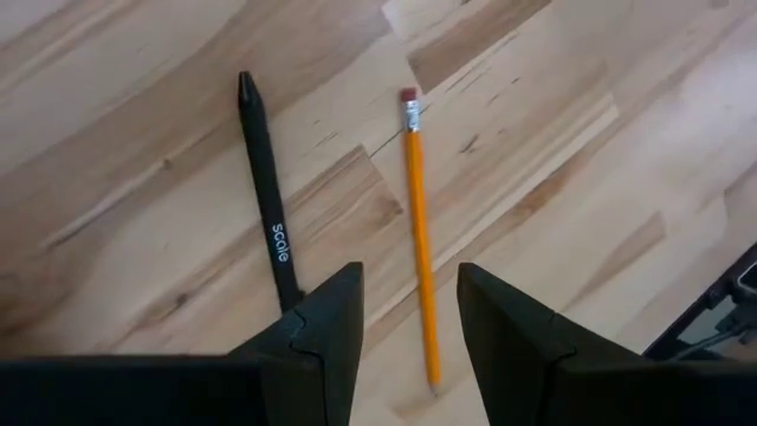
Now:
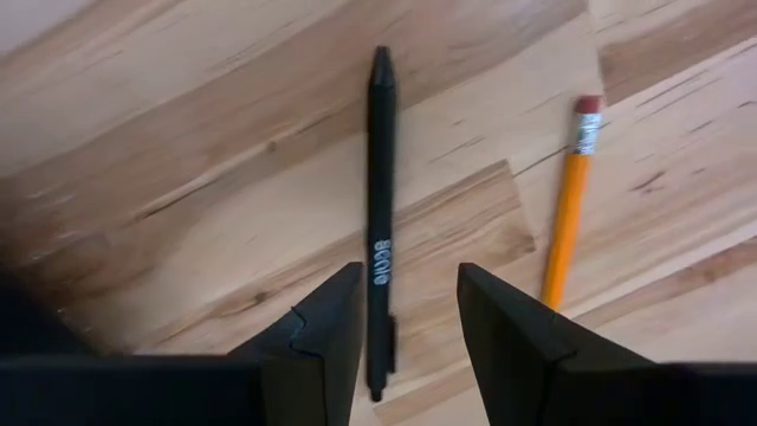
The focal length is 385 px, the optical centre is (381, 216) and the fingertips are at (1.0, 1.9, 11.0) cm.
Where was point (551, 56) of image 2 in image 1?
[374, 63]
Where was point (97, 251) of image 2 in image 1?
[8, 291]
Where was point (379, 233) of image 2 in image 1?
[273, 221]
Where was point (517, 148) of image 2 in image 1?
[367, 134]
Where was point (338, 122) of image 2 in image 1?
[221, 135]
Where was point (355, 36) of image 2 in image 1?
[220, 66]
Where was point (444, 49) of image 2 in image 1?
[292, 68]
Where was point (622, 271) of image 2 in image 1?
[472, 215]
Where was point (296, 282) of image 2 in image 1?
[211, 278]
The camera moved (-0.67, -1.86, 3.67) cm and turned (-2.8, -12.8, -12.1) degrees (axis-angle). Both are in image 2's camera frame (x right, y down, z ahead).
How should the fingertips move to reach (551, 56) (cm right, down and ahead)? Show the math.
Match in image 1: (374, 63)
Lens distortion: small
With the camera's turn undone = (374, 63) rotated by (2.8, 12.8, 12.1) degrees = (498, 47)
Parallax in x = 498 - 551 = -53 px
Pixels from centre = 498 - 381 = 117 px
Depth = (focal length × move right - pixels from centre × move ahead) / parallax = (385 × (-0.67) - 117 × 3.67) / (-53) = (-257.95 - 429.39) / (-53) = -687.34 / (-53) = 13.0 cm
Right of the camera = (x - centre x) × depth / focal length = (551 - 381) × 13.0 / 385 = 5.7 cm
Down from the camera = (y - centre y) × depth / focal length = (56 - 216) × 13.0 / 385 = -5.4 cm
Offset = (right, down, depth) - fingertips = (5.7, -5.4, 13.0) - (1.0, 1.9, 11.0) = (4.7, -7.3, 2.0) cm
Between the fingers? no
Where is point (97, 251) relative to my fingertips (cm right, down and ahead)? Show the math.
Match in image 1: (8, 291)
Lens distortion: small
With the camera's turn undone = (8, 291) rotated by (2.8, 12.8, 12.1) degrees = (143, 203)
Parallax in y = 203 - 251 = -48 px
Pixels from centre = 203 - 216 = -13 px
Depth = (focal length × move down - pixels from centre × move ahead) / parallax = (385 × (-1.86) - (-13) × 3.67) / (-48) = (-716.1 - (-47.71)) / (-48) = -668.39 / (-48) = 13.9 cm
Right of the camera ≈ -10.4 cm
Down from the camera ≈ 1.3 cm
Offset = (right, down, depth) - fingertips = (-10.4, 1.3, 13.9) - (1.0, 1.9, 11.0) = (-11.4, -0.6, 2.9) cm
Between the fingers? no
